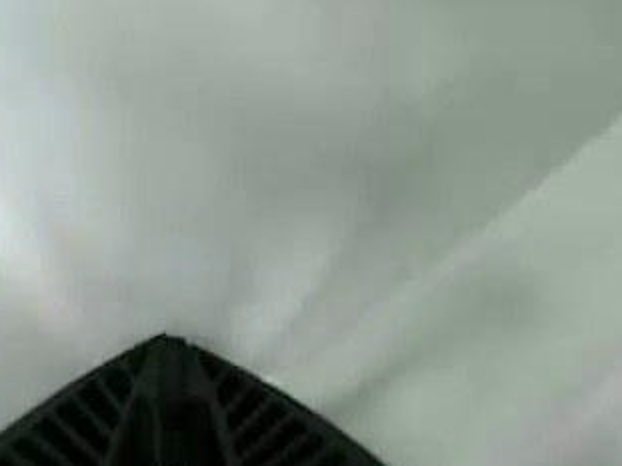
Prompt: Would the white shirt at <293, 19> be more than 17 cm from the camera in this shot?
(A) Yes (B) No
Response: (B)

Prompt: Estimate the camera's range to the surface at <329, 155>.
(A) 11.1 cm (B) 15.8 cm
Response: (A)

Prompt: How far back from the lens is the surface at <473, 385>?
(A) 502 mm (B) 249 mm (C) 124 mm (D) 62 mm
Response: (C)

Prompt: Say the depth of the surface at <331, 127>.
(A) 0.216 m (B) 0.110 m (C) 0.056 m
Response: (B)

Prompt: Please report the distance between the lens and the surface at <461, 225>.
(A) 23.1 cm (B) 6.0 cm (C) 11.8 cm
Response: (C)

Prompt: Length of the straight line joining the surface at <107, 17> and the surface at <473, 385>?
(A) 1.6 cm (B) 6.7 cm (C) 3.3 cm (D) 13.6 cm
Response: (B)

